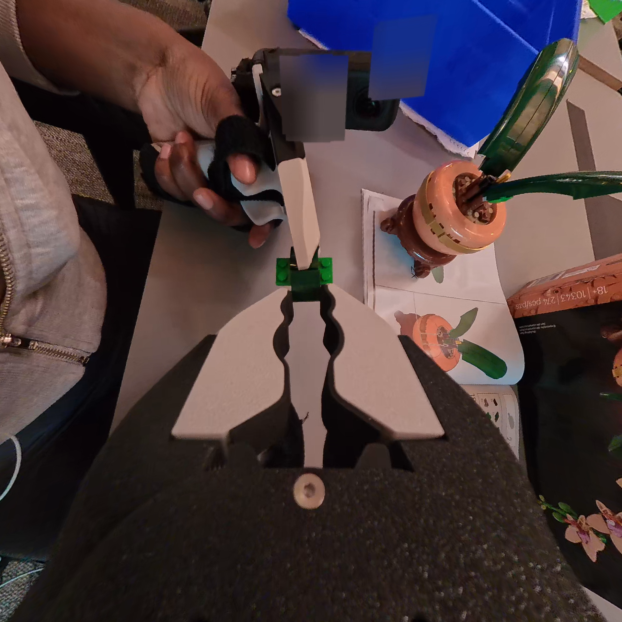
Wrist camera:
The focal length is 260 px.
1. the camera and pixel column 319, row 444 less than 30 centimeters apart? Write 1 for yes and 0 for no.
1
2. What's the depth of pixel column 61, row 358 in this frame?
20.7 centimeters
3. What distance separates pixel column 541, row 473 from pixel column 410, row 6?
46.0 centimeters
